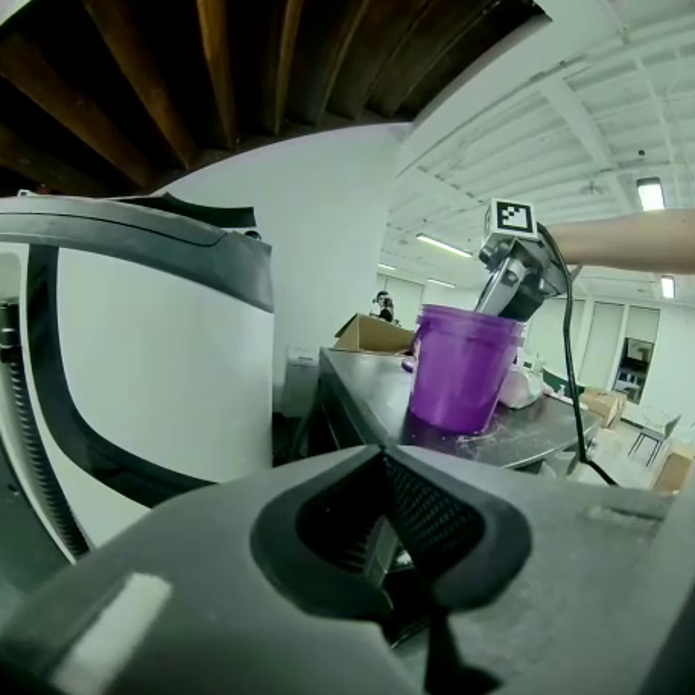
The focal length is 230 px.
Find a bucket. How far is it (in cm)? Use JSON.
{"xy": [464, 350], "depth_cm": 27.9}
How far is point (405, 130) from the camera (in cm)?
144.4
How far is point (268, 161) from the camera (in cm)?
112.7
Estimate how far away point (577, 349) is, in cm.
412.6
